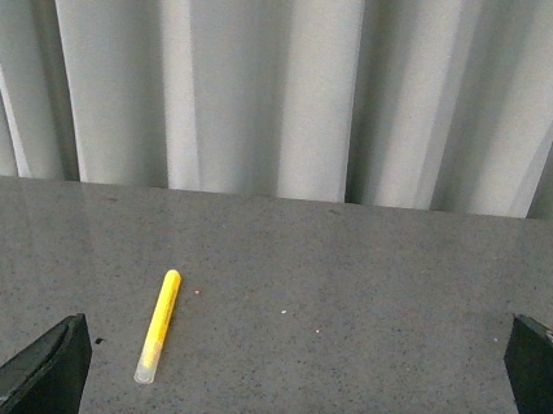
1. What's the range from the camera to the spot at pixel (172,44) in millimeters? No need to be exact. Write numbers in words.
five hundred ninety-one millimetres
2. What's the range from the camera to the spot at pixel (213,176) in millimeters? No need to be exact. Write numbers in words.
six hundred seventy-five millimetres
3. What's the range from the camera to the spot at pixel (241,140) in millimeters? No need to be exact. Write numbers in words.
six hundred sixty-seven millimetres
4. What's the range from the camera to the spot at pixel (209,243) in millimeters? No need to be exact. Write numbers in words.
five hundred seventy-five millimetres
